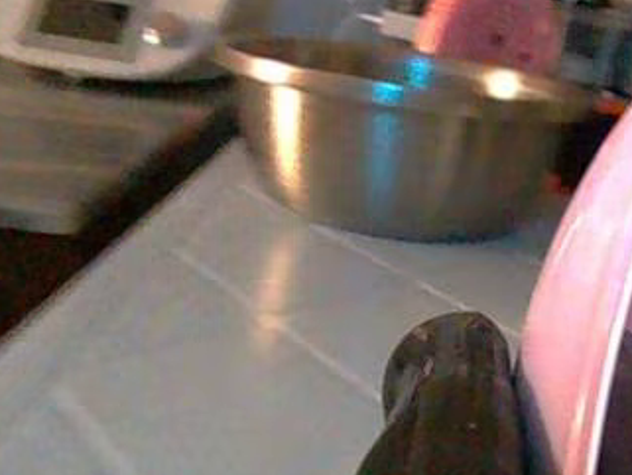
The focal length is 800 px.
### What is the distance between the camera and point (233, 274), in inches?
~17.5 in

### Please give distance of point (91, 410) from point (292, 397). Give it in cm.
~7.4 cm

